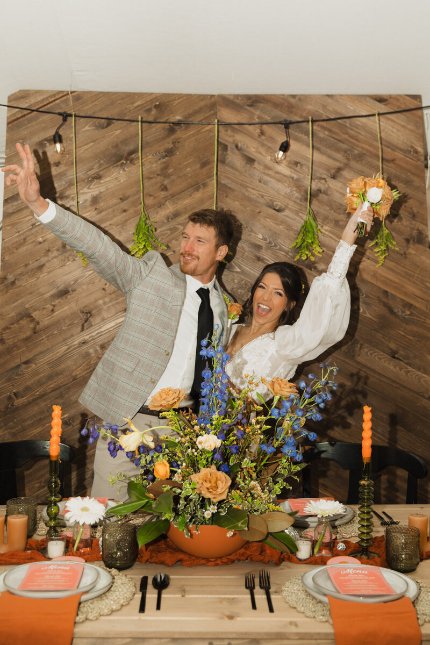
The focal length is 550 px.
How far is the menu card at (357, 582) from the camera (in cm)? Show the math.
Opposite edges: (327, 568), (395, 593)
True span ≈ 16.4 cm
Span in pixels = sqrt((395 - 327)^2 + (593 - 568)^2) = 72 px
Distance from the camera = focal length * true span / span in pixels = 550 * 16.4 / 72 = 125.3 cm
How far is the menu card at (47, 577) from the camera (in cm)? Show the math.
Opposite edges: (25, 575), (82, 574)
True span ≈ 12.7 cm
Span in pixels = sqrt((82 - 25)^2 + (575 - 574)^2) = 57 px
Distance from the camera = focal length * true span / span in pixels = 550 * 12.7 / 57 = 122.5 cm
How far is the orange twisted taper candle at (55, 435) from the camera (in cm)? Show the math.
Opposite edges: (57, 405), (54, 460)
True span ≈ 14.7 cm
Span in pixels = sqrt((57 - 54)^2 + (460 - 405)^2) = 55 px
Distance from the camera = focal length * true span / span in pixels = 550 * 14.7 / 55 = 147.0 cm
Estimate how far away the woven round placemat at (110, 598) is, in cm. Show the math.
Opposite edges: (120, 572), (76, 622)
True span ≈ 14.3 cm
Span in pixels = sqrt((120 - 76)^2 + (622 - 572)^2) = 67 px
Distance from the camera = focal length * true span / span in pixels = 550 * 14.3 / 67 = 117.4 cm
